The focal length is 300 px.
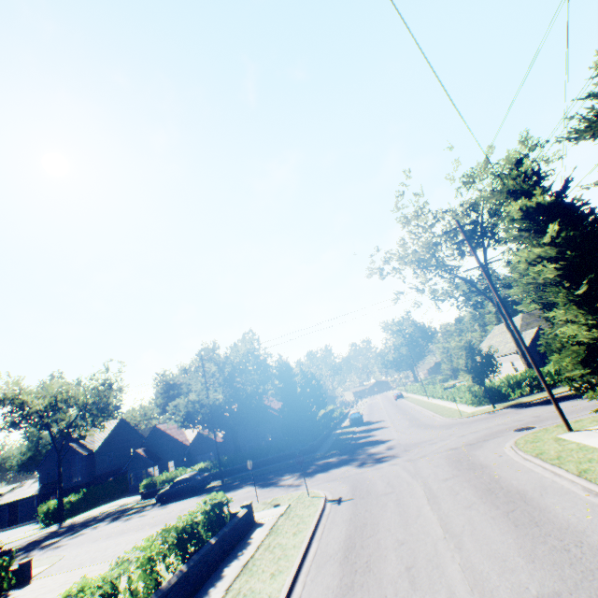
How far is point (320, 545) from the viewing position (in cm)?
1014

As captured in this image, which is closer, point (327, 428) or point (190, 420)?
point (190, 420)

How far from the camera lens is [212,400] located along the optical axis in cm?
2841

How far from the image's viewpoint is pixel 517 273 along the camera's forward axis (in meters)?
71.8

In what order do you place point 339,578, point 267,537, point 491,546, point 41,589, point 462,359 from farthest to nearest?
point 462,359 > point 41,589 > point 267,537 > point 339,578 > point 491,546

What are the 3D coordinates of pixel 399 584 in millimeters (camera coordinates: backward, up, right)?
(-7020, -6701, 2358)

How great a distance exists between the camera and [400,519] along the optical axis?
10.2m

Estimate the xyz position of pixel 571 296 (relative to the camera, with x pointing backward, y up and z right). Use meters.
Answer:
(-12.37, 0.10, 11.27)

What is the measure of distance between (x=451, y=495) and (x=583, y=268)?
10.3 meters

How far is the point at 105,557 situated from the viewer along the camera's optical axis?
51.8ft

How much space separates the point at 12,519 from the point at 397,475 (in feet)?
204

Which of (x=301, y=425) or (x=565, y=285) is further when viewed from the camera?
(x=301, y=425)

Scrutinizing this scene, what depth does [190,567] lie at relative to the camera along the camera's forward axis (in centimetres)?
950

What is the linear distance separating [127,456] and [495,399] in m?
54.8

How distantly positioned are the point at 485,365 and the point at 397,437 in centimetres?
925

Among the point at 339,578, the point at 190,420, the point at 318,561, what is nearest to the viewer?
the point at 339,578

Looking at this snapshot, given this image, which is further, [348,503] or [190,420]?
[190,420]

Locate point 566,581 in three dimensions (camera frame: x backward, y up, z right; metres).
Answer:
(-5.71, -5.40, 5.11)

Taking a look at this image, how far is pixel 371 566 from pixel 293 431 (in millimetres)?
25952

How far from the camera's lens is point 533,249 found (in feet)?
42.9

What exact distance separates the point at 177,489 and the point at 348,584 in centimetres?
2427

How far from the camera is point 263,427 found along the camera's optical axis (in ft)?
129

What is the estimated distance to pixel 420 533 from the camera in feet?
29.4
